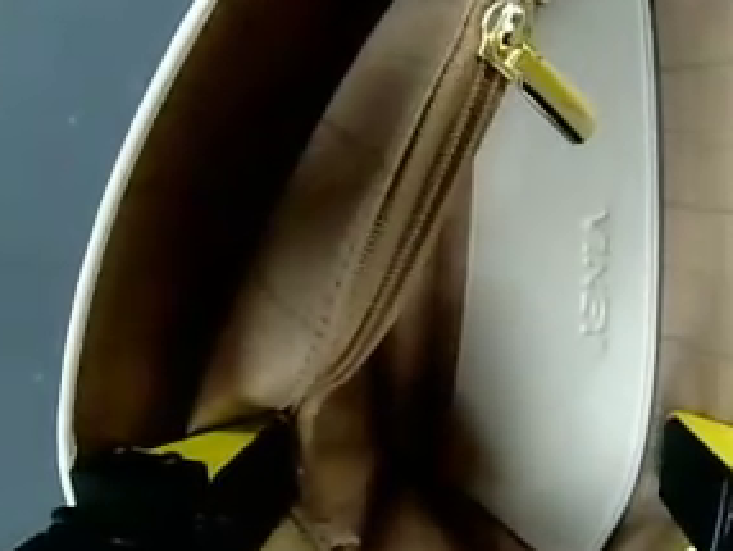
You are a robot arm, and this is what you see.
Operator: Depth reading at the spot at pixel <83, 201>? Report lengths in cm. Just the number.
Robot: 19.6
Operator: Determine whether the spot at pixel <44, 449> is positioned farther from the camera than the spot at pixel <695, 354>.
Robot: yes
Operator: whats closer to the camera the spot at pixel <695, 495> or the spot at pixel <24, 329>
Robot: spot at pixel <695, 495>
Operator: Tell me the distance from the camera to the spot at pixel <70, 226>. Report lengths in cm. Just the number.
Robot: 19.8
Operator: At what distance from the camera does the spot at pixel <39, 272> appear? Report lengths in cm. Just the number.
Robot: 20.1
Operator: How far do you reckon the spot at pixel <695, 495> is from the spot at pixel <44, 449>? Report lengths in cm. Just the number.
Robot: 24.7
